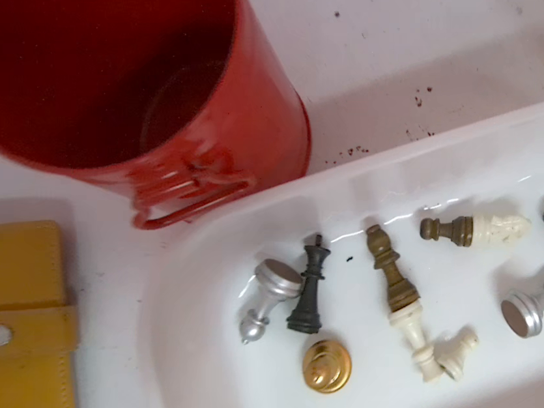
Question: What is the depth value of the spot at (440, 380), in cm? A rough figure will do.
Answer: Somewhere near 21 cm.

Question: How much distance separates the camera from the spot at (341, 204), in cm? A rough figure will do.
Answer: 21 cm.

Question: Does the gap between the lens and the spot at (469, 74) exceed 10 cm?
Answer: yep

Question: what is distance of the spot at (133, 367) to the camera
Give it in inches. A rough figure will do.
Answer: I'd estimate 10 in.

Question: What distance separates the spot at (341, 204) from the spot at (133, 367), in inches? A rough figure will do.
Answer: Roughly 6 in.

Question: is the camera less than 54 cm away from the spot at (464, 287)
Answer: yep

